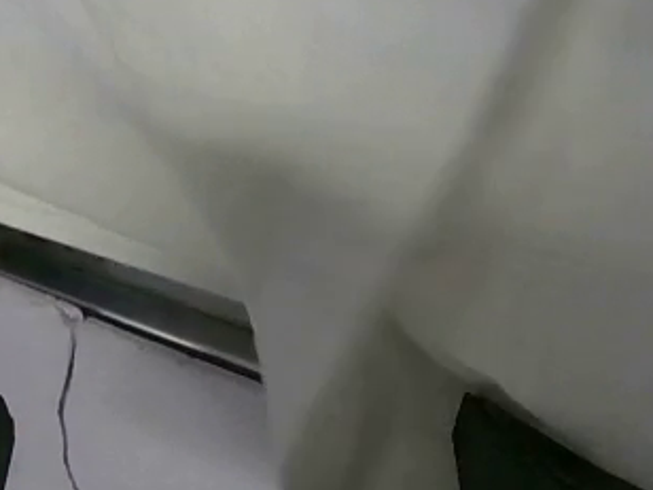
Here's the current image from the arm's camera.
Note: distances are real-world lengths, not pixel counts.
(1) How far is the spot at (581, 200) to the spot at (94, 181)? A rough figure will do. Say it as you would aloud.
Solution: Ninety-six millimetres
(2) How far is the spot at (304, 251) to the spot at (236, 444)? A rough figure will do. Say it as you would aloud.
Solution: Seventy millimetres
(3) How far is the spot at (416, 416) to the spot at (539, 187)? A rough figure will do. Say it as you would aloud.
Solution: Fifty-three millimetres
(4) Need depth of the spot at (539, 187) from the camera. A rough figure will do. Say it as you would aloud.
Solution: One hundred thirty-seven millimetres
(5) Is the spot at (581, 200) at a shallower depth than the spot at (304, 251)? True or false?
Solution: True
